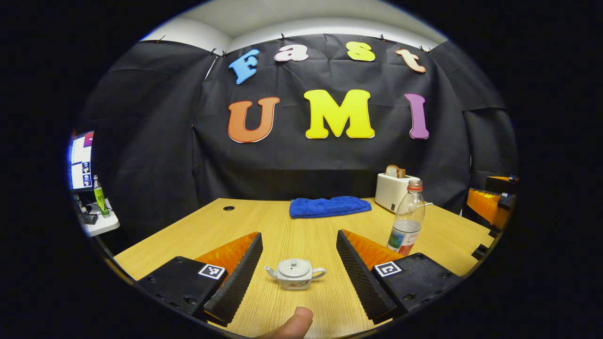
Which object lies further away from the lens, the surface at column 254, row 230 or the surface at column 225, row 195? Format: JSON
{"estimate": "surface at column 225, row 195"}
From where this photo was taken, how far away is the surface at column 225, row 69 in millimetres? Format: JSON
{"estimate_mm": 750}
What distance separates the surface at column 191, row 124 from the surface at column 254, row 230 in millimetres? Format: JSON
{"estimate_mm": 795}
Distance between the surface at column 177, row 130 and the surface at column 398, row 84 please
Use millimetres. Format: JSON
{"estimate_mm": 1290}
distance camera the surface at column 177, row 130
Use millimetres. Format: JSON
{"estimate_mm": 619}
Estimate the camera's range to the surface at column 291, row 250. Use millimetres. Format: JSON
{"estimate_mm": 331}
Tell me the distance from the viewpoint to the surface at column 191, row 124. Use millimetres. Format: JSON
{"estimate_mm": 704}
